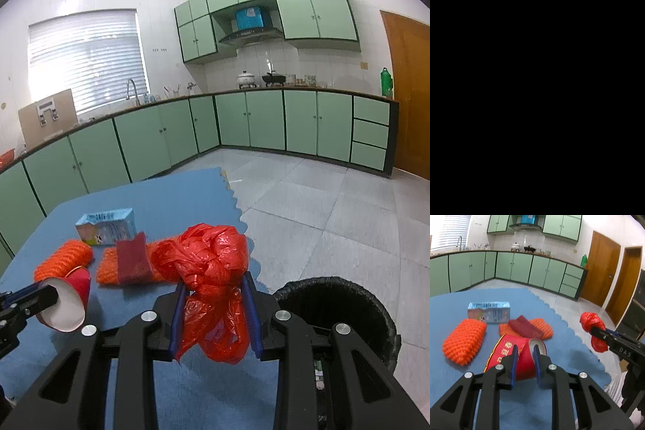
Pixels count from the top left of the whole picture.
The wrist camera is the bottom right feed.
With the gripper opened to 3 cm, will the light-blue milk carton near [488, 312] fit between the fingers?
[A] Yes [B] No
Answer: [B]
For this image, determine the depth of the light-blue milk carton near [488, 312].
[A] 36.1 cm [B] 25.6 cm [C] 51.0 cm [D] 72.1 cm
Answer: [B]
